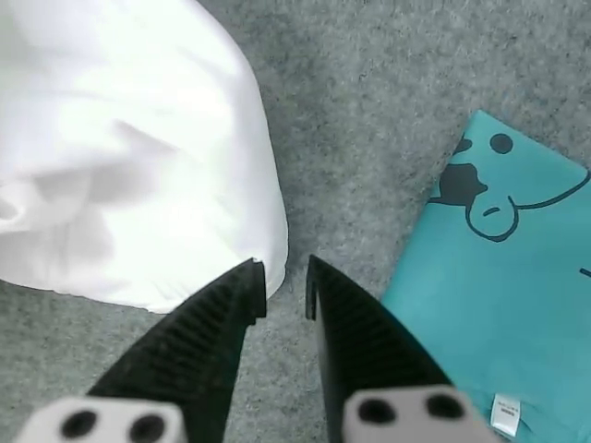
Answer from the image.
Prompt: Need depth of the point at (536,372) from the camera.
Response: 22.3 centimetres

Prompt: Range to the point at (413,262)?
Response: 21.4 centimetres

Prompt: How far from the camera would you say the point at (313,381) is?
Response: 24.4 centimetres

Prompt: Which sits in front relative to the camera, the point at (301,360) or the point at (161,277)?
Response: the point at (161,277)

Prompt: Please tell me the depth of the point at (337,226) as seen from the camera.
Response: 22.2 centimetres

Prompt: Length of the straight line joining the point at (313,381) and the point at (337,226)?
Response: 9.4 centimetres

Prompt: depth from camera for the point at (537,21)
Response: 20.5 centimetres

